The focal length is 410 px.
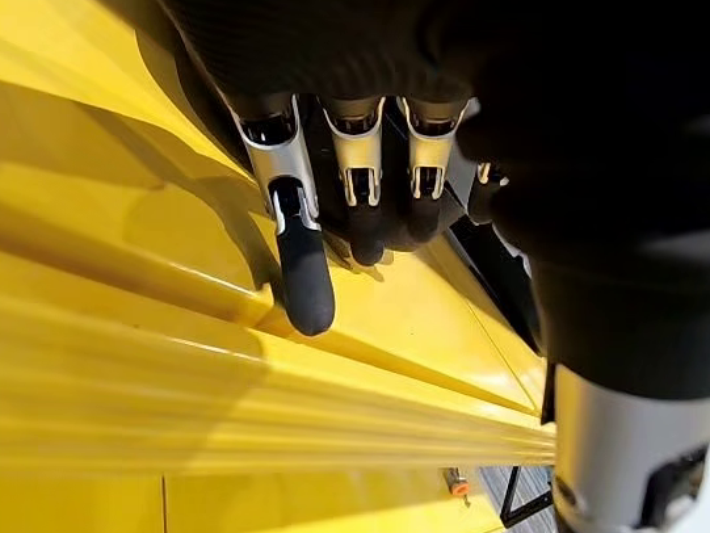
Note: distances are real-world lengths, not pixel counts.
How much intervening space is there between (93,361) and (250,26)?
0.067 metres

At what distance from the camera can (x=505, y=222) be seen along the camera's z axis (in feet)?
0.213

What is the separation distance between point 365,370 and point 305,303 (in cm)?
3.2

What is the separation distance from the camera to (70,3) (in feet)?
0.572

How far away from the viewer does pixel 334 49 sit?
0.244ft

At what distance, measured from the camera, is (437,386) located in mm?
152

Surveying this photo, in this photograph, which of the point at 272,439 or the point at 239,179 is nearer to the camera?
the point at 272,439

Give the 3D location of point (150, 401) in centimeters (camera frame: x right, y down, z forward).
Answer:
(-4.5, 3.0, 9.1)

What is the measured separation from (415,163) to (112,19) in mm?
143

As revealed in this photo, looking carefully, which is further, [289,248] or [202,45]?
[289,248]

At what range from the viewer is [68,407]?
3.31 inches

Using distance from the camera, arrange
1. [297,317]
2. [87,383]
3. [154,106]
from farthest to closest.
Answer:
[154,106]
[297,317]
[87,383]

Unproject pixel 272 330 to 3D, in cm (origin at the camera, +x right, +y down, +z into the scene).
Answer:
(-2.3, 1.8, 11.6)

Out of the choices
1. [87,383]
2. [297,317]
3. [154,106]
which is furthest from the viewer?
[154,106]

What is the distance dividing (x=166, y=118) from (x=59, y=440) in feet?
0.362

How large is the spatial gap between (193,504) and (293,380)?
0.410m

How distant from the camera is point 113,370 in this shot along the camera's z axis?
0.082 m

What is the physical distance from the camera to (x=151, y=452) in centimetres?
10.2

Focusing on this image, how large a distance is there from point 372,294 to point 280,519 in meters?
0.434

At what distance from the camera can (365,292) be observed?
0.168 meters

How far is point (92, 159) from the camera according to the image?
11.0cm

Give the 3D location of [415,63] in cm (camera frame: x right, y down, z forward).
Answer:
(1.0, -3.4, 7.2)

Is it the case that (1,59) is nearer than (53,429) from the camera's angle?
No
